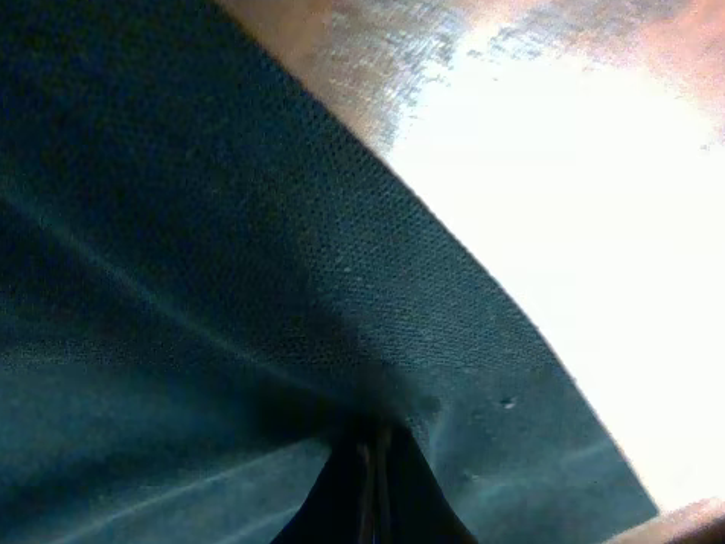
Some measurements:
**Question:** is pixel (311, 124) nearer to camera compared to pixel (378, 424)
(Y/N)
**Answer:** Y

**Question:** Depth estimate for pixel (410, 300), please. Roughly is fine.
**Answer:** 0.08 metres

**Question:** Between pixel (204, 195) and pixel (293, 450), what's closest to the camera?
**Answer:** pixel (204, 195)

